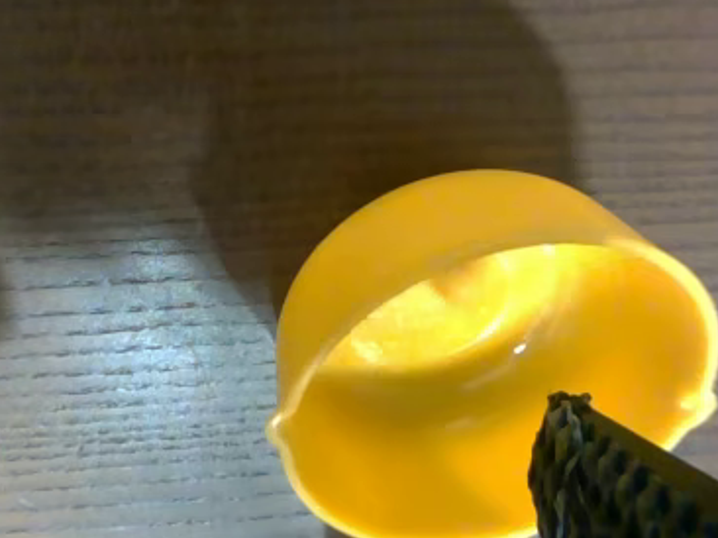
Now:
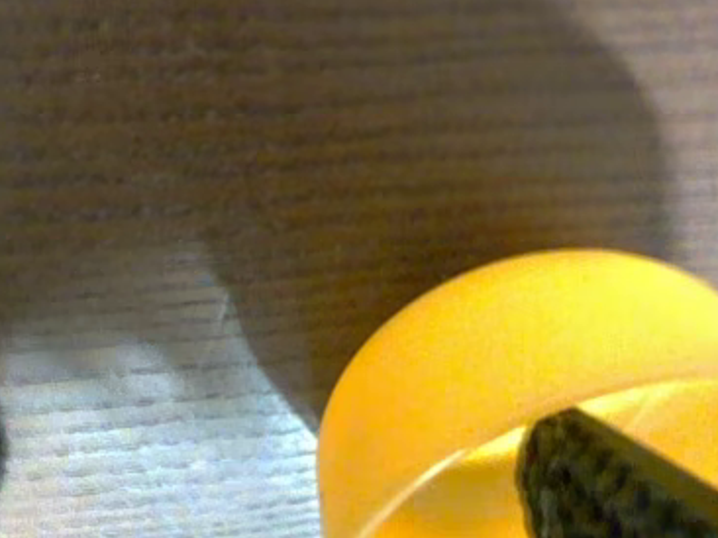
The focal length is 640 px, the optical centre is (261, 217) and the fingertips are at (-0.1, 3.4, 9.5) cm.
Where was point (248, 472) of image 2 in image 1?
[222, 376]
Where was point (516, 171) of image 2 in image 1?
[445, 111]
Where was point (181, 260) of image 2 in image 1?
[165, 183]
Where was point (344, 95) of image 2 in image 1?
[299, 45]
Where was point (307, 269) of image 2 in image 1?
[269, 195]
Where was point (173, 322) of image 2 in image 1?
[159, 238]
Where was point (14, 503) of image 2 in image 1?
[21, 400]
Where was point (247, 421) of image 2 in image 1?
[221, 329]
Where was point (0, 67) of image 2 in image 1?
[20, 16]
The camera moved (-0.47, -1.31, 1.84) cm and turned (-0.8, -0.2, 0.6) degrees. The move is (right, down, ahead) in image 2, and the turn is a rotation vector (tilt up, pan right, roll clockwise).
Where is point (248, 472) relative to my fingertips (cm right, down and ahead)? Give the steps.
In image 1: (222, 376)
Lens distortion: small
Without the rotation = (222, 376) rotated by (0.8, 0.2, -0.6) degrees = (226, 367)
Disparity in y = 367 − 472 = -105 px
Pixels from centre = 367 − 217 = 150 px
Depth = (focal length × move down − pixels from centre × move ahead) ÷ disparity = (640 × (-1.31) − 150 × 1.84) ÷ (-105) = (-838.4 − 276) ÷ (-105) = -1114.4 ÷ (-105) = 10.6 cm
Right of the camera = (x − centre x) × depth ÷ focal length = (248 − 261) × 10.6 ÷ 640 = -0.2 cm
Down from the camera = (y − centre y) × depth ÷ focal length = (472 − 217) × 10.6 ÷ 640 = 4.2 cm
From the fingertips = (right, down, depth) − fingertips = (-0.2, 4.2, 10.6) − (-0.1, 3.4, 9.5) = (-0.1, 0.8, 1.1) cm
Between the fingers? maybe
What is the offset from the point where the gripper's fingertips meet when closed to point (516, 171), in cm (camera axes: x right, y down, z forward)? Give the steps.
In image 1: (445, 111)
Lens distortion: small
Without the rotation = (445, 111) rotated by (0.8, 0.2, -0.6) degrees = (447, 100)
Disparity in y = 100 − 171 = -71 px
Pixels from centre = 100 − 217 = -117 px
Depth = (focal length × move down − pixels from centre × move ahead) ÷ disparity = (640 × (-1.31) − (-117) × 1.84) ÷ (-71) = (-838.4 − (-215.28)) ÷ (-71) = -623.12 ÷ (-71) = 8.8 cm
Right of the camera = (x − centre x) × depth ÷ focal length = (516 − 261) × 8.8 ÷ 640 = 3.5 cm
Down from the camera = (y − centre y) × depth ÷ focal length = (171 − 217) × 8.8 ÷ 640 = -0.6 cm
From the fingertips = (right, down, depth) − fingertips = (3.5, -0.6, 8.8) − (-0.1, 3.4, 9.5) = (3.6, -4.0, -0.7) cm
Between the fingers? no
